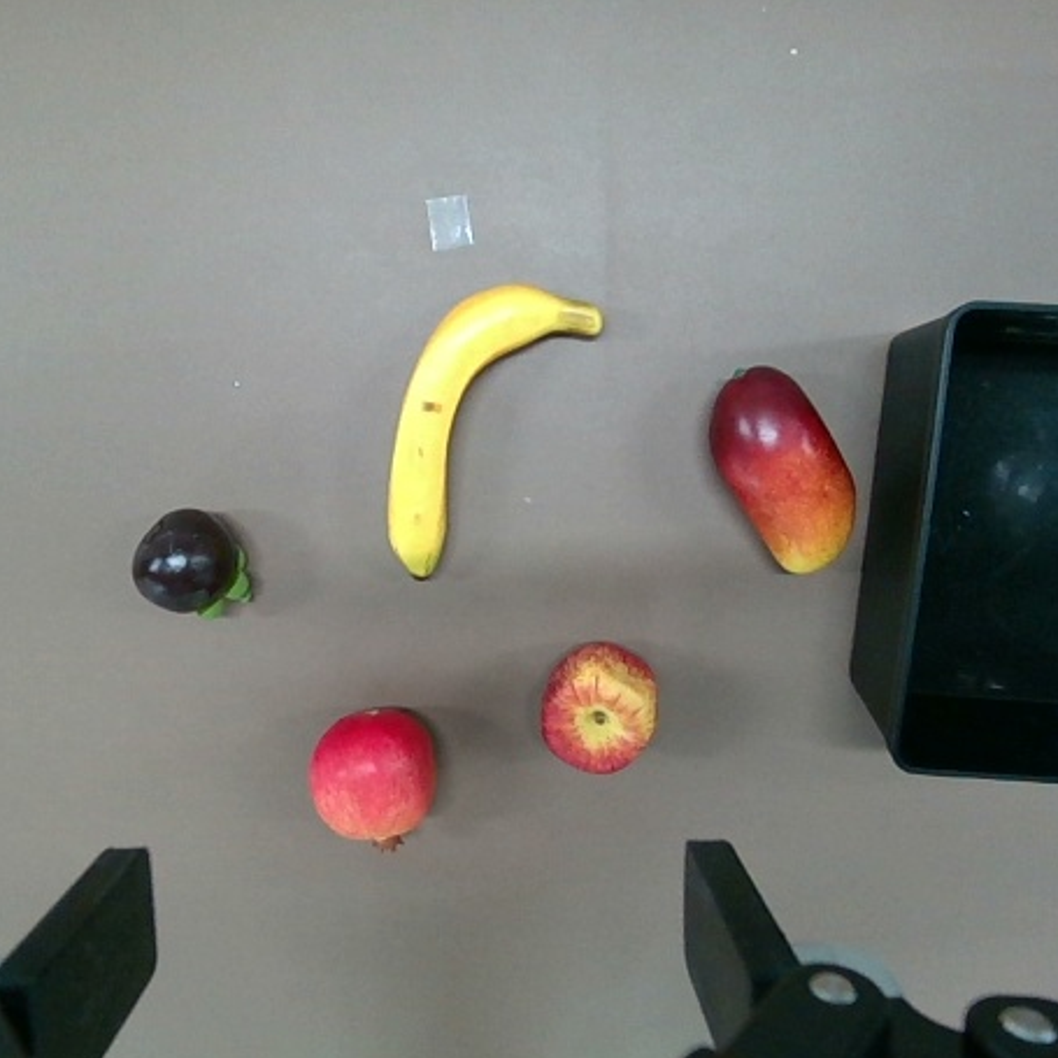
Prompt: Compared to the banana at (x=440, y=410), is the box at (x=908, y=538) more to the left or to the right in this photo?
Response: right

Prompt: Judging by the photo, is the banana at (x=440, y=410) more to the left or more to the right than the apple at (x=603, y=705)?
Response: left

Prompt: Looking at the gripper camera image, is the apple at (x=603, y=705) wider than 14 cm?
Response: no

